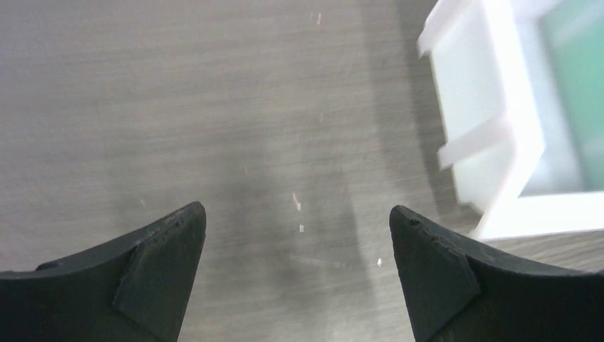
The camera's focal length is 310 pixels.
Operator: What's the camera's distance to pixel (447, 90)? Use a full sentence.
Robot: In camera coordinates, pixel (447, 90) has a depth of 217 mm.
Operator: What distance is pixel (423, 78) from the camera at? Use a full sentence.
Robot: The camera depth at pixel (423, 78) is 234 mm.
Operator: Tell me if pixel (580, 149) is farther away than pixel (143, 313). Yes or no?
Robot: Yes.
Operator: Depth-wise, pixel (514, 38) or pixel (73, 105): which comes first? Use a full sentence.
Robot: Of pixel (514, 38) and pixel (73, 105), nearest the camera position is pixel (514, 38).
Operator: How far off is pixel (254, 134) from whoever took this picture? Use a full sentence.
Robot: From where the picture was taken, pixel (254, 134) is about 216 mm away.
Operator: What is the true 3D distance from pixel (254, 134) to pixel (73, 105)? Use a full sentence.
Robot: The distance of pixel (254, 134) from pixel (73, 105) is about 128 mm.
